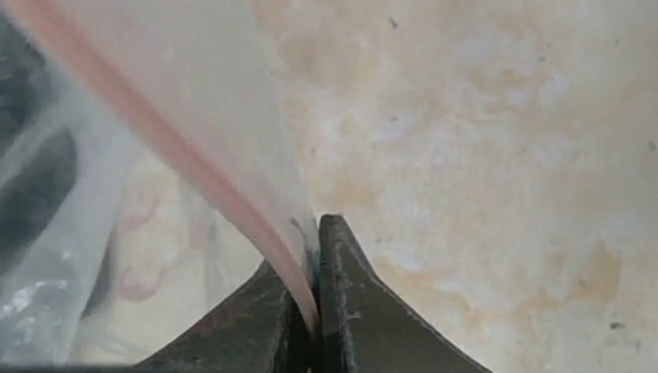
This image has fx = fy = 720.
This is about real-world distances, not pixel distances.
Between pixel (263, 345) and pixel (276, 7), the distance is 26.9 cm.
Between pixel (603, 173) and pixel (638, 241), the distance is 2.5 cm.
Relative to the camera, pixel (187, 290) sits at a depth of 38.6 cm.
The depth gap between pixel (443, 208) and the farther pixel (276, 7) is 5.0 cm.
